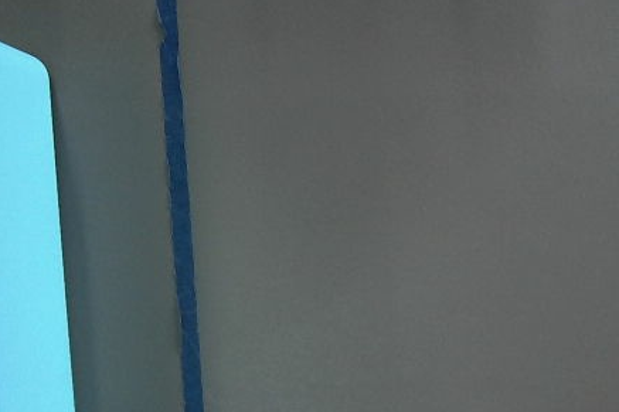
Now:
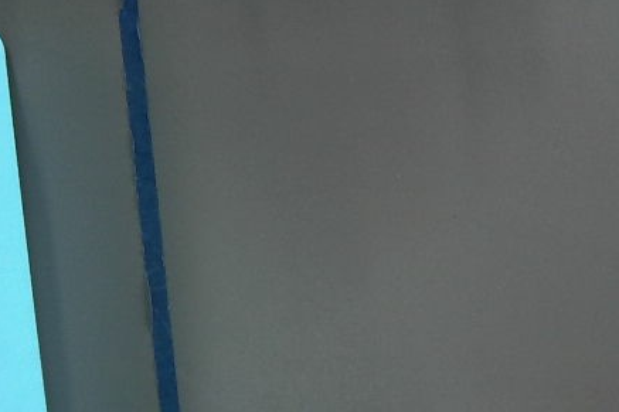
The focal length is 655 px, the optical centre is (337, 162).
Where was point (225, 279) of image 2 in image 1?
[253, 305]
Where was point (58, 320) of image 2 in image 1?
[90, 340]
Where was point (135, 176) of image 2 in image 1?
[169, 202]
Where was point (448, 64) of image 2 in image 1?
[473, 103]
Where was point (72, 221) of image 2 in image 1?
[108, 245]
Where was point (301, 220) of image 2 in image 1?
[327, 249]
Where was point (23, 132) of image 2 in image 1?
[63, 157]
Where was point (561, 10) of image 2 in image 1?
[583, 55]
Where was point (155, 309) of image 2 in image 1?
[184, 332]
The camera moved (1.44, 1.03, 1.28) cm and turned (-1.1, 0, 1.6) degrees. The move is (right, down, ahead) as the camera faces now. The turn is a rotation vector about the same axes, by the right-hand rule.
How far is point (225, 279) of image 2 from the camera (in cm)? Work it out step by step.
In image 1: (253, 305)
Lens distortion: small
With the camera's turn undone = (253, 305) rotated by (1.1, 0, -1.6) degrees = (257, 294)
Parallax in x = 257 − 225 = 32 px
Pixels from centre = 257 − 337 = -80 px
Depth = (focal length × move right − pixels from centre × move ahead) ÷ parallax = (655 × 1.44 − (-80) × 1.28) ÷ 32 = (943.2 − (-102.4)) ÷ 32 = 1045.6 ÷ 32 = 32.7 cm
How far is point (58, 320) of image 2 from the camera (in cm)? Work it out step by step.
In image 1: (90, 340)
Lens distortion: small
With the camera's turn undone = (90, 340) rotated by (1.1, 0, -1.6) degrees = (96, 333)
Parallax in x = 96 − 58 = 38 px
Pixels from centre = 96 − 337 = -241 px
Depth = (focal length × move right − pixels from centre × move ahead) ÷ parallax = (655 × 1.44 − (-241) × 1.28) ÷ 38 = (943.2 − (-308.48)) ÷ 38 = 1251.68 ÷ 38 = 32.9 cm
